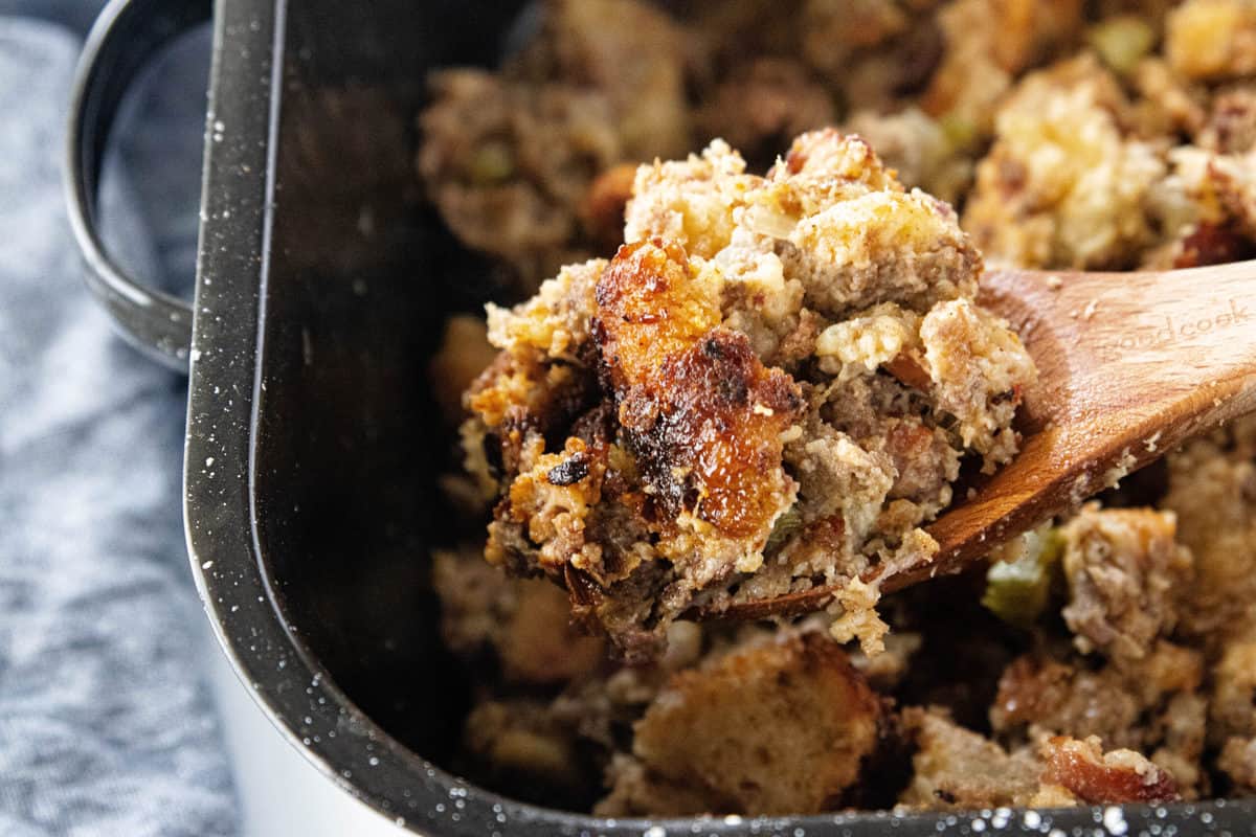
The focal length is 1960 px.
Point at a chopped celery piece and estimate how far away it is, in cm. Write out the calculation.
Location: (1024, 578)
Opposite edges: (1001, 618), (1050, 528)
Size in pixels = √((1050 - 1001)² + (618 - 528)²) = 102 px
Actual size ≈ 1.8 cm
Depth = focal length × actual size / size in pixels = 1960 × 1.8 / 102 = 34.6 cm
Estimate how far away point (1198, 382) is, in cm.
30.6
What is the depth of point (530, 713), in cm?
37.3
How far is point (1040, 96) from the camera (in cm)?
40.7
